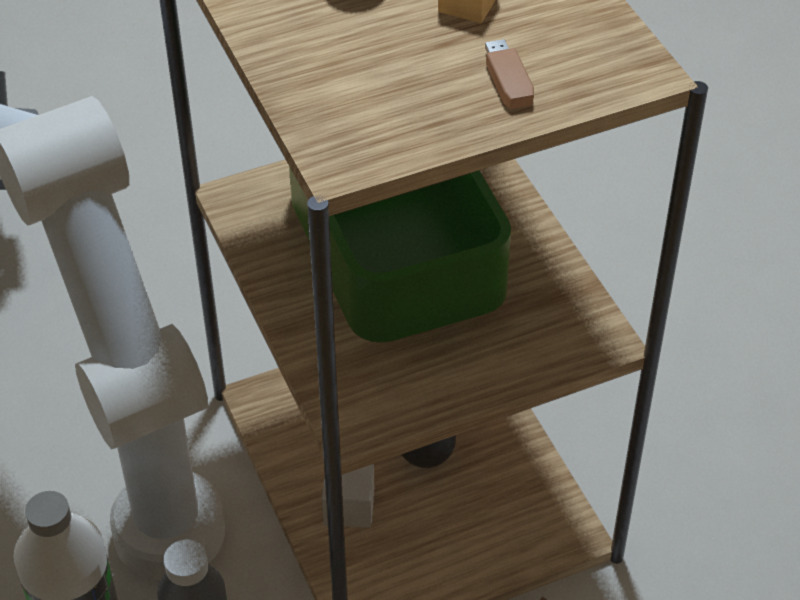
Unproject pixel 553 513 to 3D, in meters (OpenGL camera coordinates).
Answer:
(0.124, -0.173, -1.332)

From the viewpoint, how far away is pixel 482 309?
1149 millimetres

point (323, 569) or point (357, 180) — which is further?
point (323, 569)

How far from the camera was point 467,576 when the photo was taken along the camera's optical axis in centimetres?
129.3

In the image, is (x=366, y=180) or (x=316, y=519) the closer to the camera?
(x=366, y=180)

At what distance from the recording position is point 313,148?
36.05 inches

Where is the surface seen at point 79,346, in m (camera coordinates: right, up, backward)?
(-0.286, -0.042, -1.468)

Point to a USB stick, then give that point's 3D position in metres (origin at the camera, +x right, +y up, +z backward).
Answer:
(509, 75), at (0.063, 0.129, -0.941)

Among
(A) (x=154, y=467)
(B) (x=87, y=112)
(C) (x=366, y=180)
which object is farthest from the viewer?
(A) (x=154, y=467)

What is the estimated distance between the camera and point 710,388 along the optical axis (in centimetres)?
143.4

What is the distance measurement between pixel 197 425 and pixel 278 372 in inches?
3.31

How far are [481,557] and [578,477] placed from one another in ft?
0.398

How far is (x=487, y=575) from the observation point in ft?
4.244

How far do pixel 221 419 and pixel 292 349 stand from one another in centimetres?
29.8

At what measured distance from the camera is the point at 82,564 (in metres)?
1.163

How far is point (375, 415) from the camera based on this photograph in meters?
1.095

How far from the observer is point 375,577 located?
4.240 ft

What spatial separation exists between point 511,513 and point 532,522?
1.9cm
